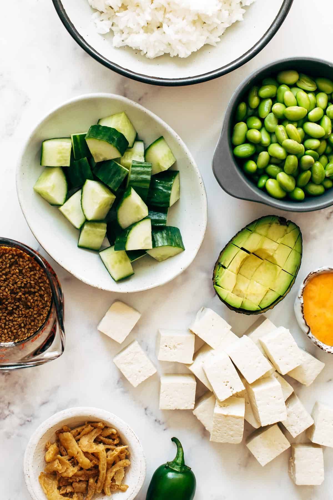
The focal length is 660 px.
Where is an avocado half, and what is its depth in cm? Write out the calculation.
Location: (258, 265)
Opposite edges: (228, 307), (290, 220)
Size in pixels = √((290 − 228)² + (307 − 220)²) = 107 px
True size ≈ 9.4 cm
Distance from the camera = focal length × true size ÷ size in pixels = 660 × 9.4 ÷ 107 = 58.0 cm
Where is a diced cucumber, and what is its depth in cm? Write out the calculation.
Location: (105, 143)
Opposite edges: (85, 136), (126, 149)
Size in pixels = √((126 − 85)² + (149 − 136)²) = 43 px
True size ≈ 3.6 cm
Distance from the camera = focal length × true size ÷ size in pixels = 660 × 3.6 ÷ 43 = 55.3 cm
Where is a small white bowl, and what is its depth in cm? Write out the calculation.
Location: (69, 236)
Opposite edges: (43, 119), (178, 273)
Size in pixels = √((178 − 43)² + (273 − 119)²) = 205 px
True size ≈ 18.1 cm
Distance from the camera = focal length × true size ÷ size in pixels = 660 × 18.1 ÷ 205 = 58.3 cm
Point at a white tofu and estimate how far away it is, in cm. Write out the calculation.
Location: (222, 376)
Opposite edges: (214, 356), (231, 395)
Size in pixels = √((231 − 214)² + (395 − 356)²) = 43 px
True size ≈ 3.9 cm
Distance from the camera = focal length × true size ÷ size in pixels = 660 × 3.9 ÷ 43 = 59.9 cm
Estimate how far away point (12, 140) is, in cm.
59.6
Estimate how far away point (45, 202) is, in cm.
57.9
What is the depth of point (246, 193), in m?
0.540
